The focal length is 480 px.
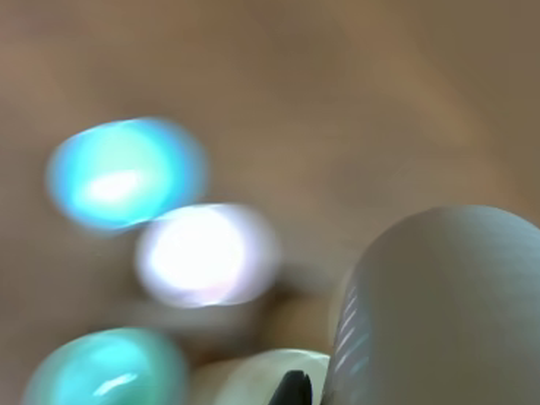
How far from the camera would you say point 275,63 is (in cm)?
50.1

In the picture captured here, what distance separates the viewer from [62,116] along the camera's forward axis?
0.41 meters

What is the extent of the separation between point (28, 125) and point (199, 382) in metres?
0.25

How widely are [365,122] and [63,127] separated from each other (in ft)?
0.97

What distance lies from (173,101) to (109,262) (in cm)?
15.6

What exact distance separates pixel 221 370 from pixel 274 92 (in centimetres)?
27.3

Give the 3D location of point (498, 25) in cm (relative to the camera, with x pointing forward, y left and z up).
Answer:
(54.4, -27.1, 21.1)

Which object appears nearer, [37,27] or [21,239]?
[21,239]

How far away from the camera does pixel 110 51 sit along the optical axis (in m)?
0.44

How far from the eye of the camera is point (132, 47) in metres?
0.45

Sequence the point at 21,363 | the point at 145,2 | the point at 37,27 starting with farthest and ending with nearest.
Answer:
1. the point at 145,2
2. the point at 37,27
3. the point at 21,363

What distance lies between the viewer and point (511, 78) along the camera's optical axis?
0.56 meters

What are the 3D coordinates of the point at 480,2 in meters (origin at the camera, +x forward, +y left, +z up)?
(0.547, -0.250, 0.238)

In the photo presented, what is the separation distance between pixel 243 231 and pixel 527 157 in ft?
1.38

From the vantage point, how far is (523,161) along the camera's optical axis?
58.5 centimetres

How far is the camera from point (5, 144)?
396 mm

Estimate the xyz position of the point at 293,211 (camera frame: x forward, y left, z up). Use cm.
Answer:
(46.9, -2.4, -0.9)

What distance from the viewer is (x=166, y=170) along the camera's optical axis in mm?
410

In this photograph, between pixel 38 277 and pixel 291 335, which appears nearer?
pixel 38 277

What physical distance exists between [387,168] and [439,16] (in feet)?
0.73

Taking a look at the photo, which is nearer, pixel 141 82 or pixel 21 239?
pixel 21 239

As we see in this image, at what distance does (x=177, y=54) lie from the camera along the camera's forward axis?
0.46m

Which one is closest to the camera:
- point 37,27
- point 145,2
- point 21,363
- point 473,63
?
point 21,363
